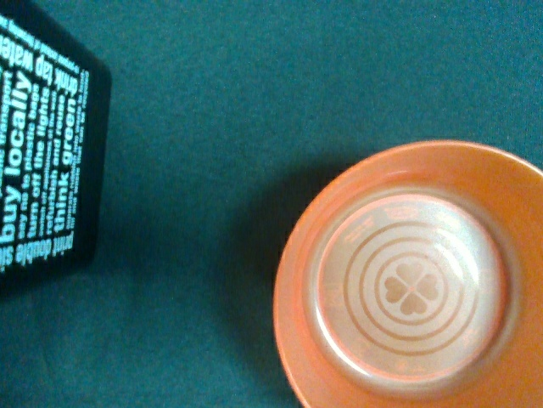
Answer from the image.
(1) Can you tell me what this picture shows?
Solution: A round orange bowl-like dish with a clover design in its base sits at the right, and a black object covered in pale printed words is at the left, both on a dark teal surface.
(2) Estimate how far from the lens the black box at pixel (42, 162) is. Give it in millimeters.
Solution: 171 mm
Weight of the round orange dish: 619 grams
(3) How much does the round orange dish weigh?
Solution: The round orange dish weighs 619 grams.
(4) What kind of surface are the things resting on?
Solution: They are resting on a plain, dark teal surface that looks like cloth.
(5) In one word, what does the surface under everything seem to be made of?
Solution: Fabric
